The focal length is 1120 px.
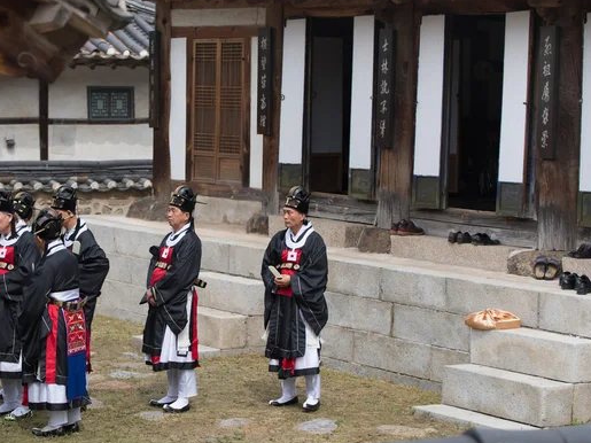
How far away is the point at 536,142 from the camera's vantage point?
37.1ft

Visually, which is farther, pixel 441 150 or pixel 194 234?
pixel 441 150

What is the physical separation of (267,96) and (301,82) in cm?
53

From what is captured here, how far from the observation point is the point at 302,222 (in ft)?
33.9

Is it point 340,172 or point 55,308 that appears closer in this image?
point 55,308

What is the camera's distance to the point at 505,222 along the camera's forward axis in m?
12.0

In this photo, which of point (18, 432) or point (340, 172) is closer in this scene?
point (18, 432)

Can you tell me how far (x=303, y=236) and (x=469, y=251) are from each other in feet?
8.24

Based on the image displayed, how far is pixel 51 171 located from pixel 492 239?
9.73 meters

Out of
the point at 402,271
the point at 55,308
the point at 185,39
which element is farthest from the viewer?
the point at 185,39

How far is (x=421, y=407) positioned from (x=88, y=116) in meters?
13.4

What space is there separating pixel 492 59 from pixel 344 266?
6496 mm

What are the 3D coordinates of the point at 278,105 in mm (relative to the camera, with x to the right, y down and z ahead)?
(-221, -1493, 14339)

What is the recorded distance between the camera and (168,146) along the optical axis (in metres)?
16.1

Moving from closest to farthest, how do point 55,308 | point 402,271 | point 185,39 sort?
point 55,308
point 402,271
point 185,39

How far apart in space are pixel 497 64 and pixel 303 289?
8314 millimetres

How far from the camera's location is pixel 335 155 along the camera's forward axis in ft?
51.4

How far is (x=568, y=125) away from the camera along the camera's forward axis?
11091 millimetres

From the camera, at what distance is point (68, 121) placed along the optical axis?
2142 centimetres

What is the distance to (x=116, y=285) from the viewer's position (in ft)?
50.0

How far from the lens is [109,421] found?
987 centimetres

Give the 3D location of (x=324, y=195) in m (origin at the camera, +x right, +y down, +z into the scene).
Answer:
(0.36, -0.33, 14.20)

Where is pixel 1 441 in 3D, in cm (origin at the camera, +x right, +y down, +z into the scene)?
(-244, 182, 925)
